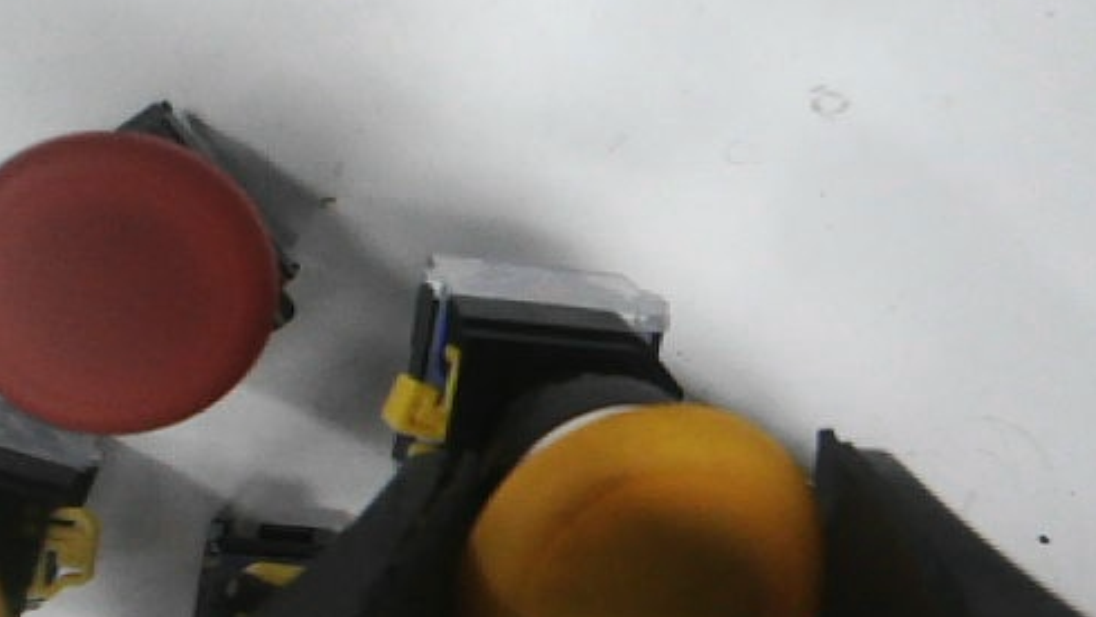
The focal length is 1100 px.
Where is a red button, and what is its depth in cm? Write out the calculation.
Position in the image: (110, 268)
Endpoints: (110, 133), (110, 431)
Span in the image = 431 − 133 = 298 px
Real span ≈ 3.7 cm
Distance from the camera = focal length × real span ÷ span in the image = 1100 × 3.7 ÷ 298 = 13.7 cm
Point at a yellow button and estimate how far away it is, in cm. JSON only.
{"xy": [637, 591], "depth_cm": 10.9}
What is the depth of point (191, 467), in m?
0.214
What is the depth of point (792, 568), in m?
0.114
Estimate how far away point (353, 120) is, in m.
0.213
